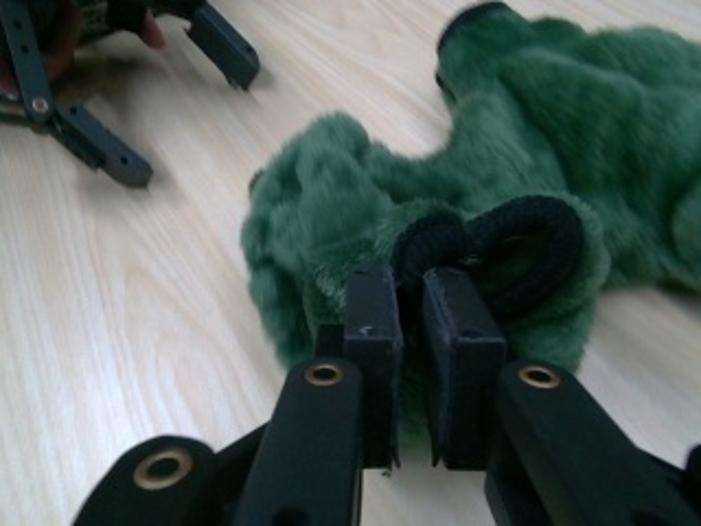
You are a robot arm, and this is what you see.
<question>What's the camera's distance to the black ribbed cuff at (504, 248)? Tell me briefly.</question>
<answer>About 11.9 centimeters.</answer>
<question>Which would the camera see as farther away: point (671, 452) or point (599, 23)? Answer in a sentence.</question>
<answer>That would be point (599, 23).</answer>
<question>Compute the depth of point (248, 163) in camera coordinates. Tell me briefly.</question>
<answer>About 22.8 centimeters from the camera.</answer>
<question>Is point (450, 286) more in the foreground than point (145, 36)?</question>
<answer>Yes</answer>
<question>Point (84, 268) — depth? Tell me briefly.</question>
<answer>Depth: 20.2 centimeters.</answer>
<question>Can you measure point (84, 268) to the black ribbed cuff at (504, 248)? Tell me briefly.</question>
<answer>About 17.3 centimeters apart.</answer>
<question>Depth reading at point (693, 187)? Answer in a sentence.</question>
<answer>The camera is 13.6 centimeters from point (693, 187).</answer>
